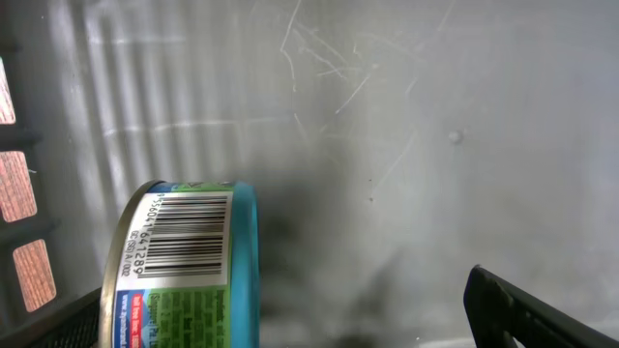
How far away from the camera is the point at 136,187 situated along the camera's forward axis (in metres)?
0.145

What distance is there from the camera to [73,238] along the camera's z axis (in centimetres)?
14.2

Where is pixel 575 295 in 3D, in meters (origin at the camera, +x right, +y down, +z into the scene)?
(0.138, 0.062, 0.161)

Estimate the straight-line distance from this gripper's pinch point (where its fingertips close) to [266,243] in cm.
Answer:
5.9

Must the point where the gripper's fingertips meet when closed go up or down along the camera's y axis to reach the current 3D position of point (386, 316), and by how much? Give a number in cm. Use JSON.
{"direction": "down", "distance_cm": 3.8}

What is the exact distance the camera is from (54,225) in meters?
0.138

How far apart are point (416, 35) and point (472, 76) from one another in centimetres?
3.3

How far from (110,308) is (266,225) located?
0.084 m

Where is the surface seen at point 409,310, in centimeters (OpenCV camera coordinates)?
(5.0, 6.9, 15.8)

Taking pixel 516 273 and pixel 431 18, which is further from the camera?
pixel 516 273

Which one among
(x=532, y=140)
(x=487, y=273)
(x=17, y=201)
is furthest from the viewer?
(x=532, y=140)

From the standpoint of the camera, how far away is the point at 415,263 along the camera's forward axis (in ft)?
0.513

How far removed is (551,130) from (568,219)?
1.86 inches

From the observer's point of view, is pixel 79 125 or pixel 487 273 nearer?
pixel 487 273

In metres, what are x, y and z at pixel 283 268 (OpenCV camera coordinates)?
(-0.013, 0.046, 0.153)

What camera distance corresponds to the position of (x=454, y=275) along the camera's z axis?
0.158 meters

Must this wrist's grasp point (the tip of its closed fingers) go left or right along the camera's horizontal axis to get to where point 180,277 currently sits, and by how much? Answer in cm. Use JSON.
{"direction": "left", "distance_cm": 2.9}

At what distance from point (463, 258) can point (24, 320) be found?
19.7 cm

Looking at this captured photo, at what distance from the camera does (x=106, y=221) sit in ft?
0.480

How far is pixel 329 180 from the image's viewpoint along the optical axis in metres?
0.149

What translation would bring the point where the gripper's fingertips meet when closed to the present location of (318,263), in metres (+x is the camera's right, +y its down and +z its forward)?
(0.005, 0.010, 0.059)

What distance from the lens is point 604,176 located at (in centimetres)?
15.6

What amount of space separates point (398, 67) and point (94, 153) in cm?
14.4

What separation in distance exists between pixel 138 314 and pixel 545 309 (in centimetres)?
8.8

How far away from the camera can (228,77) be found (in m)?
0.139

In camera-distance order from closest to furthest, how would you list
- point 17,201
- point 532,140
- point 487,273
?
1. point 487,273
2. point 17,201
3. point 532,140

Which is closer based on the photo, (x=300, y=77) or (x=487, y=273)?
(x=487, y=273)
